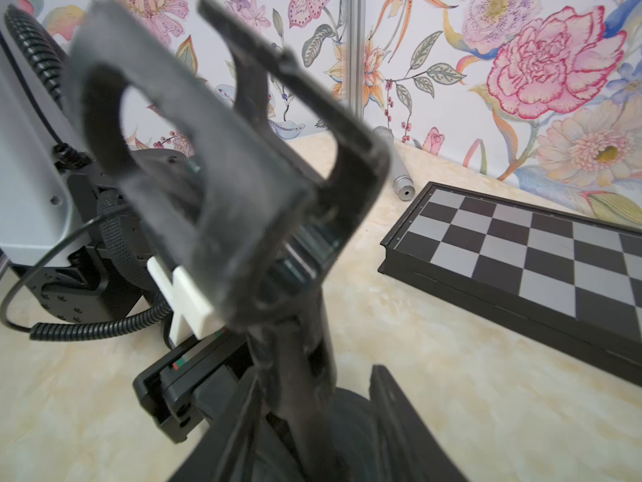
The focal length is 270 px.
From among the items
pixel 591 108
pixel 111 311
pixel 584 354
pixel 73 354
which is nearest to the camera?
pixel 111 311

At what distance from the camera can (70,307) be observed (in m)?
0.20

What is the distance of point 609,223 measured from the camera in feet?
0.94

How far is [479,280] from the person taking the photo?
0.24 m

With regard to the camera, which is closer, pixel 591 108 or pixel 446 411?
pixel 446 411

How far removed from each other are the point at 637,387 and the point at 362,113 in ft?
2.31

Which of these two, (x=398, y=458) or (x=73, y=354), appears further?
(x=73, y=354)

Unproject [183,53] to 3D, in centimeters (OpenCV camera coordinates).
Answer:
(-28.1, -35.8, 53.2)

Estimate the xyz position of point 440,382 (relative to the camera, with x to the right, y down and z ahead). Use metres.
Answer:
(0.094, 0.104, 0.220)

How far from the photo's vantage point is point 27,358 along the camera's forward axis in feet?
0.82

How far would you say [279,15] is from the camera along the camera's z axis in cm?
57.7

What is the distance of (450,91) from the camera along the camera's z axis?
1.674ft

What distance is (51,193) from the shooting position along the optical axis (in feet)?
0.55

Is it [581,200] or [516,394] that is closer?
[516,394]

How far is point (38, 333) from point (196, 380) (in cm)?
12.8

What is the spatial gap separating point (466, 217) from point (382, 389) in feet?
0.92

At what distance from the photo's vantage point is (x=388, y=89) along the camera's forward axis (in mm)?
639

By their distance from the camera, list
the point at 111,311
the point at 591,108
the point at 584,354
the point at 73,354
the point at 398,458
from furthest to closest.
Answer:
the point at 591,108 > the point at 73,354 > the point at 584,354 > the point at 111,311 > the point at 398,458

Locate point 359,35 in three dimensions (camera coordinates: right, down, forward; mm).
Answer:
(94, -473, 650)

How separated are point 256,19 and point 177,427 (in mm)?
682

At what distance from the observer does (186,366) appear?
0.14 m

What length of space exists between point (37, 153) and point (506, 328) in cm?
37.2

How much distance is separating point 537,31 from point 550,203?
0.23 metres
